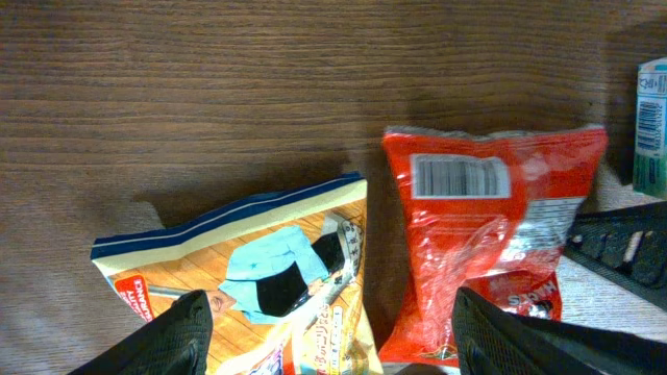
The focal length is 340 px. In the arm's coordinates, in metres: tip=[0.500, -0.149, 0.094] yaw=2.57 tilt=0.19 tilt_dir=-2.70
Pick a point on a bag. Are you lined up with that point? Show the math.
Bag: at (269, 251)
Going straight down, the gripper lands at: (317, 214)
Gap right in the picture: about -0.023 m
Gap up in the picture: about -0.016 m
Picture right, in the arm's axes = (cos(yaw), sin(yaw)) = (cos(2.57), sin(2.57)) = (-0.841, 0.541)
Picture up, in the arm's axes = (-sin(yaw), cos(yaw)) = (-0.541, -0.841)
Move = gap right * picture right + gap up * picture up = -0.023 * (-0.841, 0.541) + (-0.016) * (-0.541, -0.841) = (0.028, 0.001) m
Goal = tip + move = (0.500, -0.149) + (0.028, 0.001) = (0.528, -0.148) m
Distance to move = sqrt(0.028^2 + 0.001^2) = 0.028 m
Lined up (within 0.02 m)? 0.028 >= 0.02, so no
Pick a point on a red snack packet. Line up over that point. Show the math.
Red snack packet: at (494, 188)
Going straight down, the gripper lands at: (317, 214)
Gap right in the picture: about 0.081 m
Gap up in the picture: about 0.014 m
Picture right, in the arm's axes = (cos(yaw), sin(yaw)) = (cos(2.57), sin(2.57)) = (-0.841, 0.541)
Picture up, in the arm's axes = (-sin(yaw), cos(yaw)) = (-0.541, -0.841)
Move = gap right * picture right + gap up * picture up = 0.081 * (-0.841, 0.541) + 0.014 * (-0.541, -0.841) = (-0.076, 0.032) m
Goal = tip + move = (0.500, -0.149) + (-0.076, 0.032) = (0.424, -0.117) m
Distance to move = sqrt((-0.076)^2 + 0.032^2) = 0.082 m
Lined up before moving (within 0.02 m)? 0.082 >= 0.02, so no
